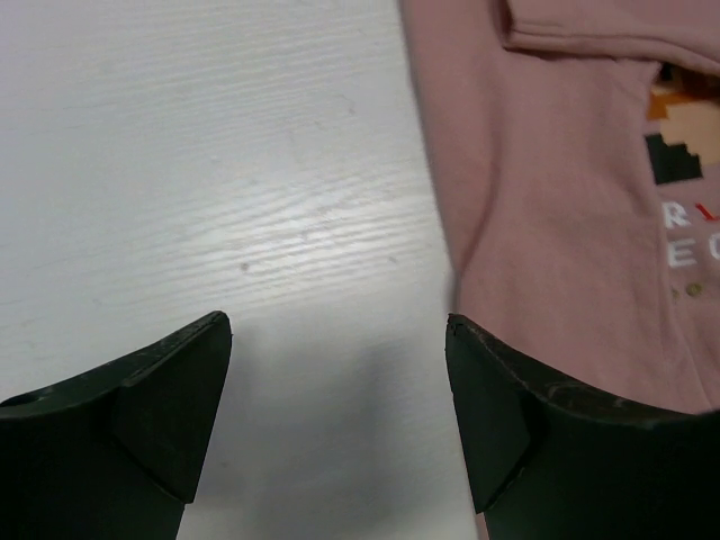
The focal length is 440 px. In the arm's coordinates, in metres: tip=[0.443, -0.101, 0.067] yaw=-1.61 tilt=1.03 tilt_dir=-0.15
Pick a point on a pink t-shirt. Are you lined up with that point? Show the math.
Pink t-shirt: pixel (581, 210)
Spot straight below the gripper: (320, 326)
Offset right in the picture ≈ 0.127 m
Offset up in the picture ≈ 0.057 m
Picture right, in the arm's axes = (cos(yaw), sin(yaw)) = (cos(-1.61), sin(-1.61)) = (-0.039, -0.999)
Picture up, in the arm's axes = (-sin(yaw), cos(yaw)) = (0.999, -0.039)
Move = offset right × picture right + offset up × picture up = 0.127 × (-0.039, -0.999) + 0.057 × (0.999, -0.039) = (0.052, -0.129) m
Goal = tip + move = (0.443, -0.101) + (0.052, -0.129) = (0.495, -0.230) m
Length of the move = √(0.052² + (-0.129)²) = 0.139 m
Lined up (within 0.02 m)? 0.139 ≥ 0.02, so no
